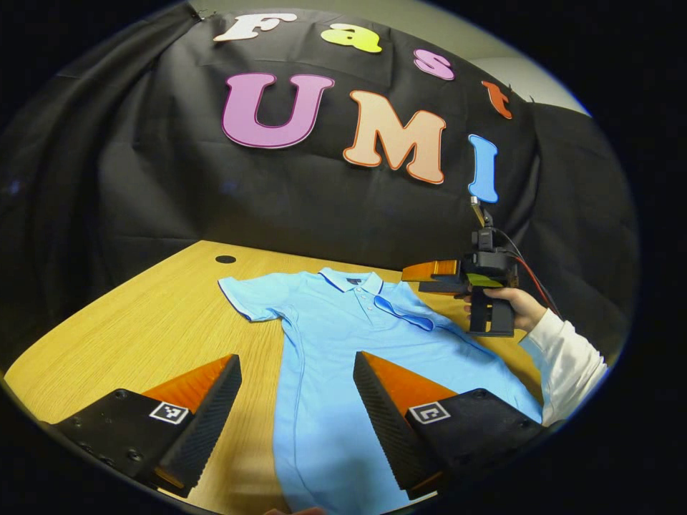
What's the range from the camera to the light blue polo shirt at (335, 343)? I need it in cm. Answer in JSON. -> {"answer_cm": 30.1}
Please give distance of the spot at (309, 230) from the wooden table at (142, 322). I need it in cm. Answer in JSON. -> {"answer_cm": 49.1}
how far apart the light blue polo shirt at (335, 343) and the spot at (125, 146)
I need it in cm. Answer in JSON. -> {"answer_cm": 84.1}
